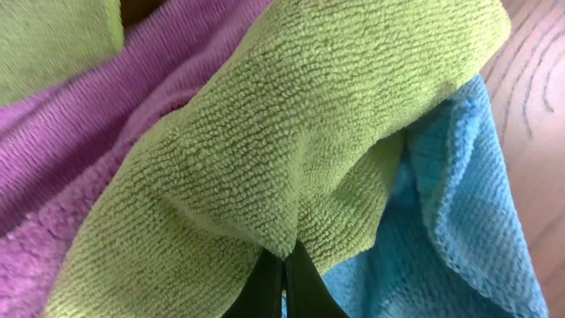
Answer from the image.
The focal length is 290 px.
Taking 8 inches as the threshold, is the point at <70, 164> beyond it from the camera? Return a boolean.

false

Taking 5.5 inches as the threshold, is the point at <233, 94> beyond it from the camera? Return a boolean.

false

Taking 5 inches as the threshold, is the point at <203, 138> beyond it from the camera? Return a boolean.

false

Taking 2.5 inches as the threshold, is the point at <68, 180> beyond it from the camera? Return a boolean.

true

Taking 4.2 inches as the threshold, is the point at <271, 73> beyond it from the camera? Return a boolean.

false

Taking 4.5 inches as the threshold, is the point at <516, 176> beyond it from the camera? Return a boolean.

true

